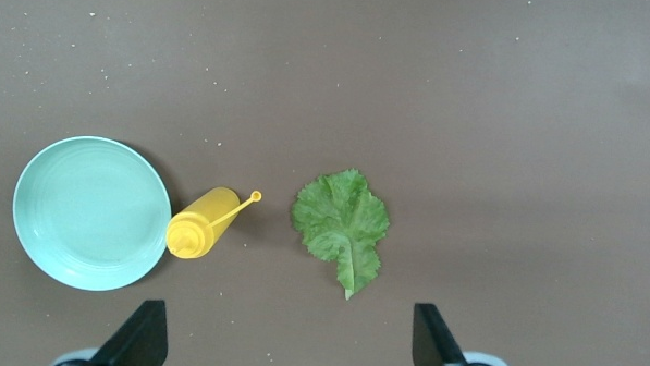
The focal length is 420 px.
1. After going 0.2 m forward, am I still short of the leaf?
yes
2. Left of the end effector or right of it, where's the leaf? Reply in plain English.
I'm going with right.
